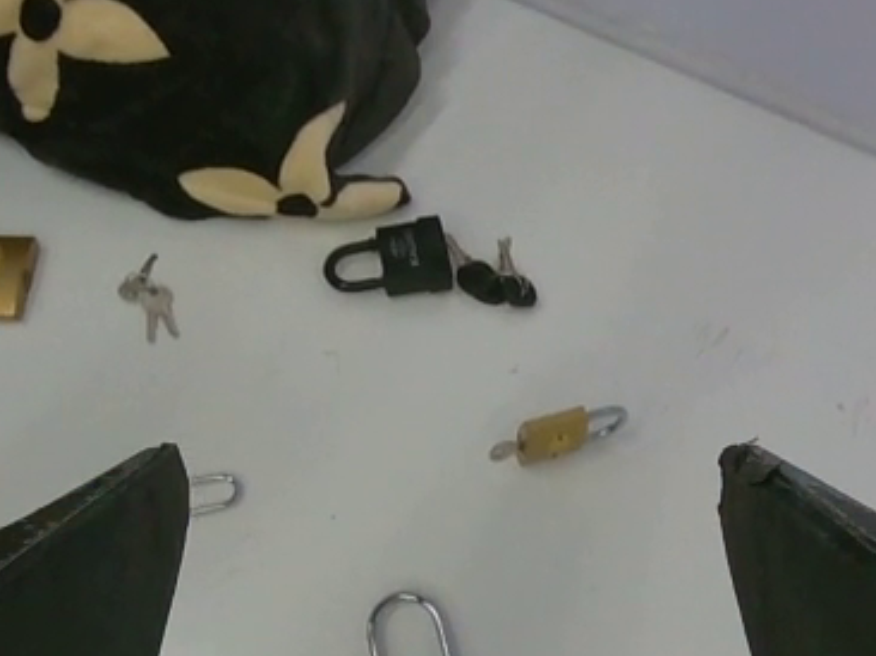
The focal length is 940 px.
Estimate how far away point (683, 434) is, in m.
0.622
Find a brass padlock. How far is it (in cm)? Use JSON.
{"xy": [563, 432], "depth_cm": 57.8}
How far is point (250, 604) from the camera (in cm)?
54.9
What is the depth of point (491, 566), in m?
0.569
